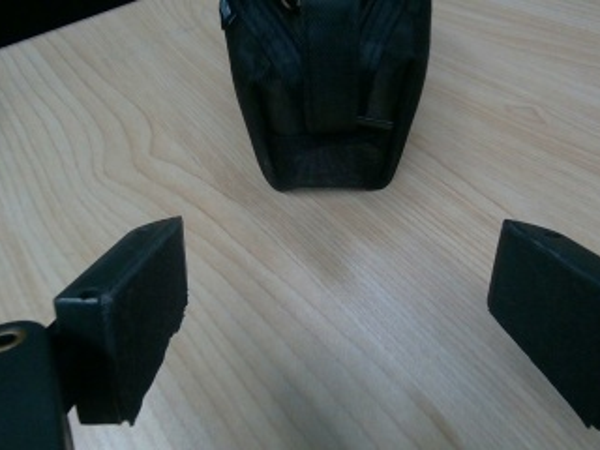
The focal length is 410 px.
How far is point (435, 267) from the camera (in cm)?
15.7
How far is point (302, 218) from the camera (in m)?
0.178
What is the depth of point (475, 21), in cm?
28.2
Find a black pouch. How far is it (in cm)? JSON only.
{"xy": [323, 96], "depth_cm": 14.2}
